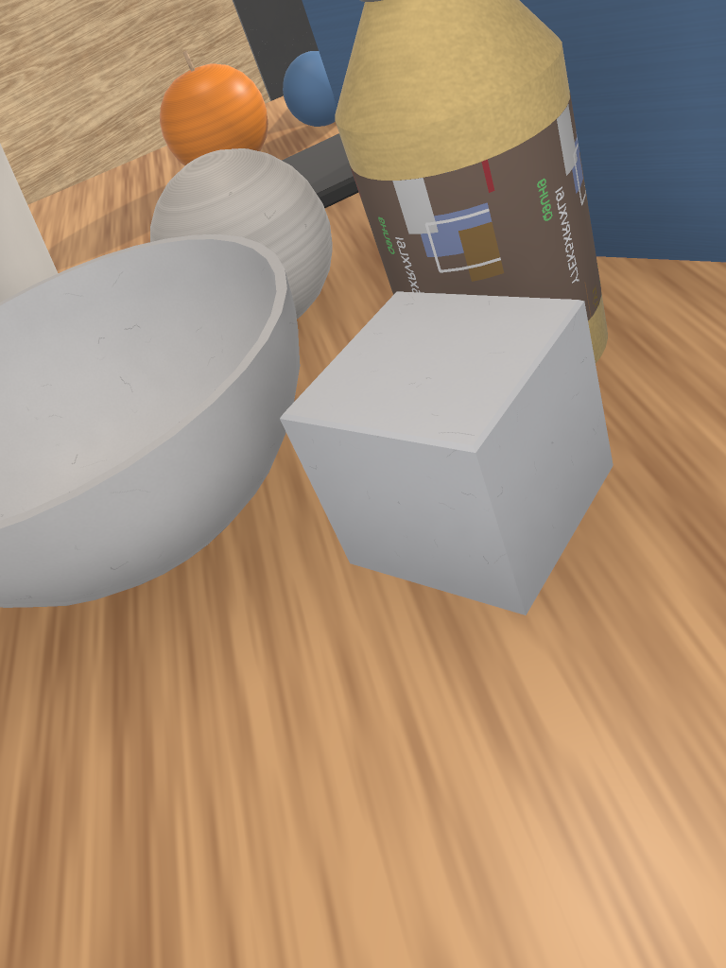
the cube at (458, 441) depth = 16 centimetres.
closest to lens, the ball at (309, 91) or the spot at (613, 111) = The spot at (613, 111).
the bowl at (123, 389) distance from viewpoint = 29 centimetres.
farther target (the spot at (520, 194), the spot at (717, 335)) = The spot at (717, 335).
the spot at (504, 248) depth estimate = 21 centimetres.
camera depth of the spot at (344, 395) = 18 centimetres.
the spot at (123, 601) camera distance = 24 centimetres.
